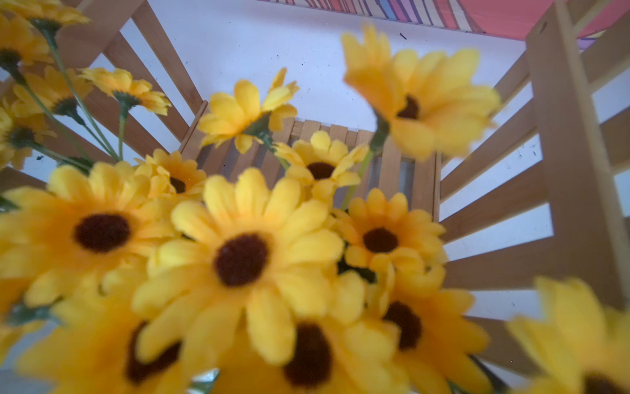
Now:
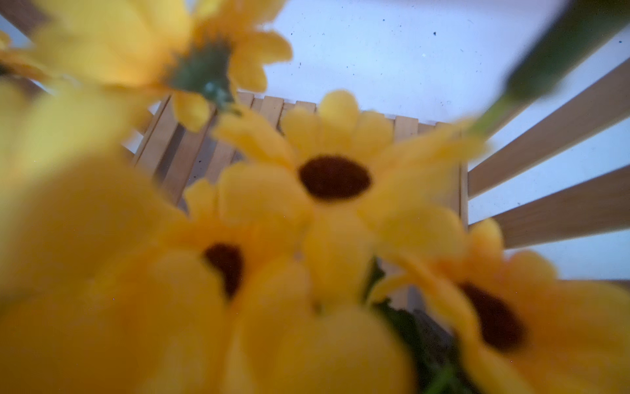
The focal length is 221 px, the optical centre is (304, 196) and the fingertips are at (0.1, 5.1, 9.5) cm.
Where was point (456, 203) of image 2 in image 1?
[430, 205]
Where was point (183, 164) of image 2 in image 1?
[214, 166]
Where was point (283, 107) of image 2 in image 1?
[294, 124]
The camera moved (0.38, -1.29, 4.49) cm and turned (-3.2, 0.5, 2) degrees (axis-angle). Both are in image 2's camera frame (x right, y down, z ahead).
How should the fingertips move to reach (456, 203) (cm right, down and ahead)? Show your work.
In image 1: (430, 205)
Lens distortion: small
With the camera's turn undone = (430, 205) rotated by (3.2, -0.5, -2) degrees = (427, 188)
Disparity in x = 427 - 456 = -29 px
Pixels from centre = 427 - 304 = 123 px
Depth = (focal length × move right - pixels from centre × move ahead) / disparity = (221 × 0.38 - 123 × 4.49) / (-29) = (83.98 - 552.27) / (-29) = -468.29 / (-29) = 16.1 cm
Right of the camera = (x - centre x) × depth / focal length = (456 - 304) × 16.1 / 221 = 11.1 cm
Down from the camera = (y - centre y) × depth / focal length = (203 - 196) × 16.1 / 221 = 0.5 cm
Offset = (right, down, depth) - fingertips = (11.1, 0.5, 16.1) - (0.1, 5.1, 9.5) = (11.0, -4.6, 6.6) cm
Between the fingers? no
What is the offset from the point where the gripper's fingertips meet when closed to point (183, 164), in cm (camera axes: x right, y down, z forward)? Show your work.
In image 1: (214, 166)
Lens distortion: small
With the camera's turn undone = (214, 166) rotated by (3.2, -0.5, -2) degrees = (210, 156)
Disparity in x = 210 - 183 = 27 px
Pixels from centre = 210 - 304 = -94 px
Depth = (focal length × move right - pixels from centre × move ahead) / disparity = (221 × 0.38 - (-94) × 4.49) / 27 = (83.98 - (-422.06)) / 27 = 506.04 / 27 = 18.7 cm
Right of the camera ≈ -10.2 cm
Down from the camera ≈ -2.5 cm
Offset = (right, down, depth) - fingertips = (-10.2, -2.5, 18.7) - (0.1, 5.1, 9.5) = (-10.3, -7.6, 9.2) cm
Between the fingers? no
